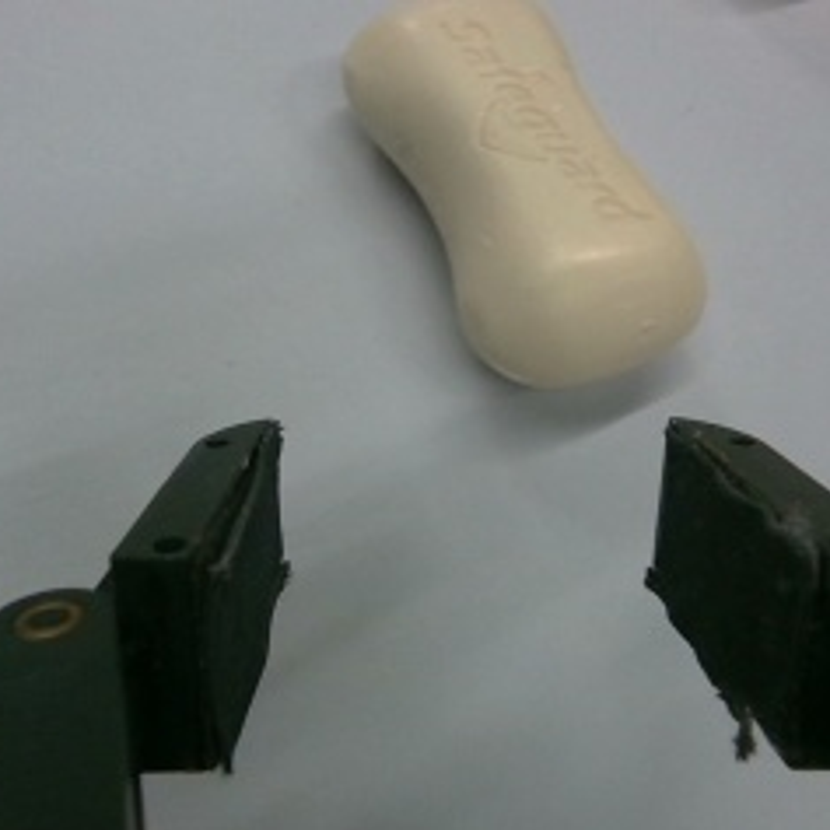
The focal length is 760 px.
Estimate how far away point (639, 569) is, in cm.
15.0
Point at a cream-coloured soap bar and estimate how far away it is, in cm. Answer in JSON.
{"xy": [576, 271], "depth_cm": 14.1}
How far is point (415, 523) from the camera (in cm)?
14.6
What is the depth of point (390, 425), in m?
0.15
